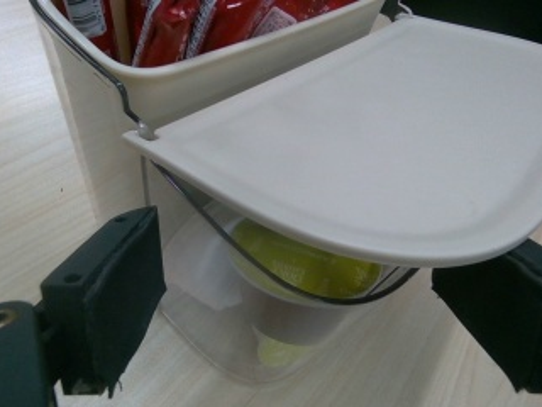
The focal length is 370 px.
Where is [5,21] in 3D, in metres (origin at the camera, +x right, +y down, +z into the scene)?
(-0.232, -0.160, 0.314)

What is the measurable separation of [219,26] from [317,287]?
0.087 meters

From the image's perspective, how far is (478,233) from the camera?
0.071 meters

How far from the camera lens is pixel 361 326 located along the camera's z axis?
21.5 cm

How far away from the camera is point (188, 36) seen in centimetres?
10.6

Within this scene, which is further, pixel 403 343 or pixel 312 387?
pixel 403 343

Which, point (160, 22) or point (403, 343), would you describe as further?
point (403, 343)

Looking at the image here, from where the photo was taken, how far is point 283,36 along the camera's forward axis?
0.405 feet

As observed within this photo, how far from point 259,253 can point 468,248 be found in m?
0.069

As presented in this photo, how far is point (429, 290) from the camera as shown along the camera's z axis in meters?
0.241

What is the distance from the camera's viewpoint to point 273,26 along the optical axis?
0.410ft

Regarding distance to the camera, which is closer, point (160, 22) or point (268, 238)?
point (160, 22)

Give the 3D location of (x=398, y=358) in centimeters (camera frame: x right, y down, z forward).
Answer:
(7.2, 8.8, 20.8)

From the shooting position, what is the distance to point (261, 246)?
126mm

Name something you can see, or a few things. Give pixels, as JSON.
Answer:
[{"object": "lid", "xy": [412, 136]}, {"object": "wire bail", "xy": [116, 85]}]

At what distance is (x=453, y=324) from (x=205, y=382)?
154 mm

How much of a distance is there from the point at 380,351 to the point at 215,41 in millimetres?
181

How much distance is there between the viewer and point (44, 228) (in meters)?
0.206
